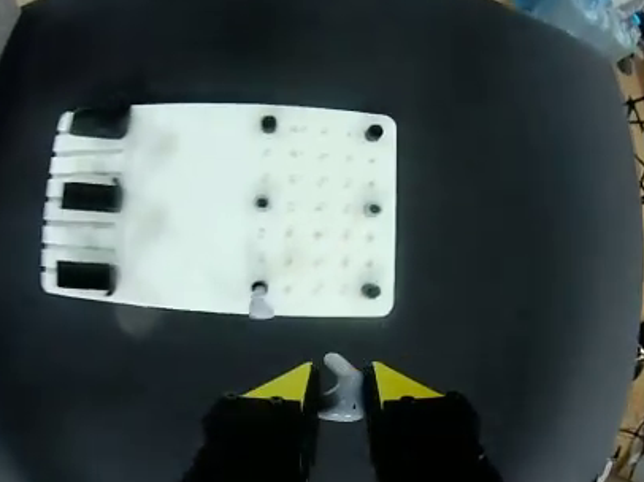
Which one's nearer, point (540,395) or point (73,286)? Point (73,286) sits closer.
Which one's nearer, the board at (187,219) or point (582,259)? The board at (187,219) sits closer.
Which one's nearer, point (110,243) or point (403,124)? Point (110,243) sits closer.
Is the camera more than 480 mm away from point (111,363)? No.
